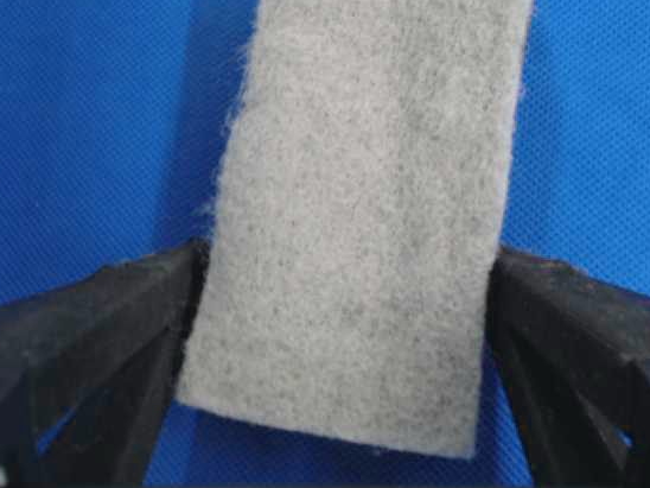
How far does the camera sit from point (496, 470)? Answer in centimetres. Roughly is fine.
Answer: 17
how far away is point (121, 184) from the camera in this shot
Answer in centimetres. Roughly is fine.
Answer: 19
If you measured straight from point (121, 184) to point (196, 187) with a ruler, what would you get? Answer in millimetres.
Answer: 19
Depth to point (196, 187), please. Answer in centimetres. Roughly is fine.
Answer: 18
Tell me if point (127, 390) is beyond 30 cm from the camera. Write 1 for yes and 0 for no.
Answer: 0
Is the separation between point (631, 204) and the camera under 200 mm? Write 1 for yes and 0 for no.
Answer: 1
